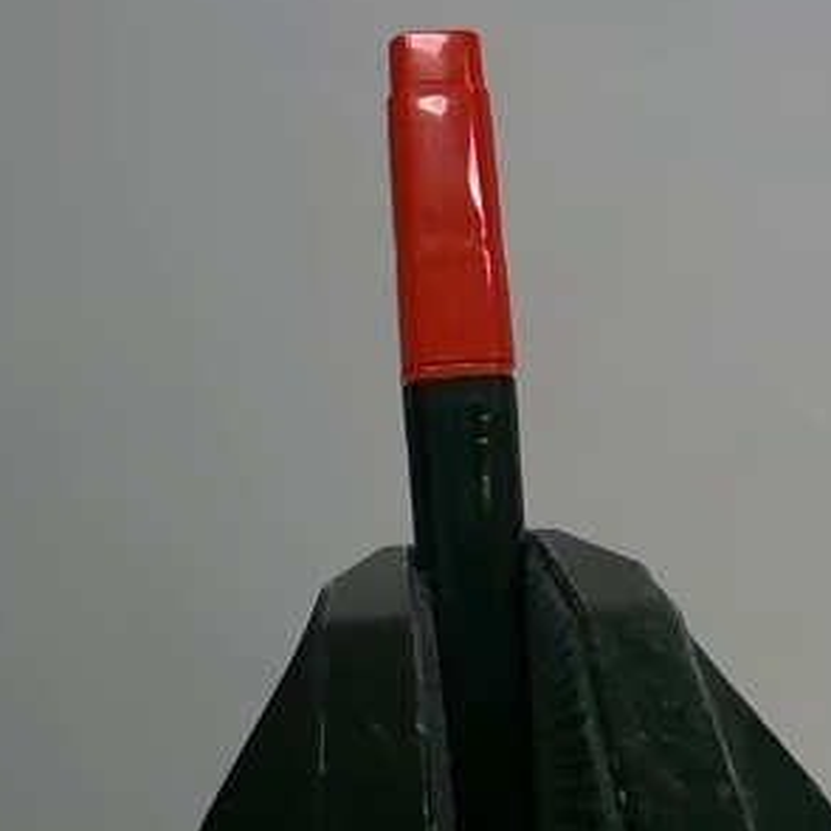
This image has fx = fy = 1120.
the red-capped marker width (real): 0.010 metres
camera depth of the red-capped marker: 0.104 metres
